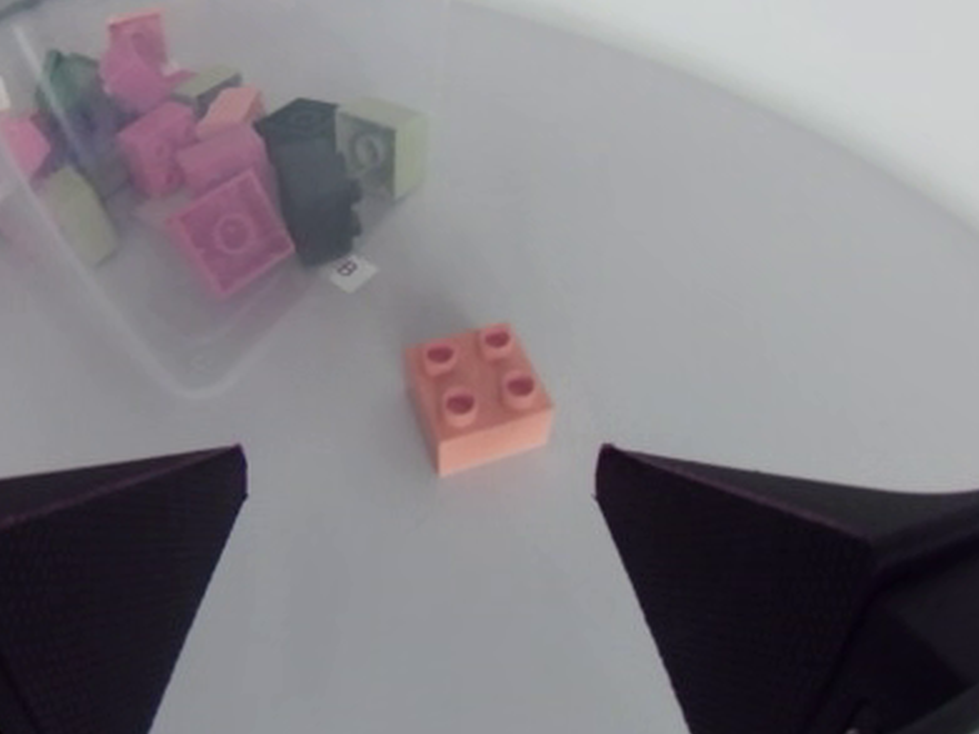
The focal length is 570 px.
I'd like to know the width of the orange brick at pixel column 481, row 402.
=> The width across the orange brick at pixel column 481, row 402 works out to 3.3 cm.
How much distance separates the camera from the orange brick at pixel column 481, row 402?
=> The distance from the camera to the orange brick at pixel column 481, row 402 is 14.5 cm.
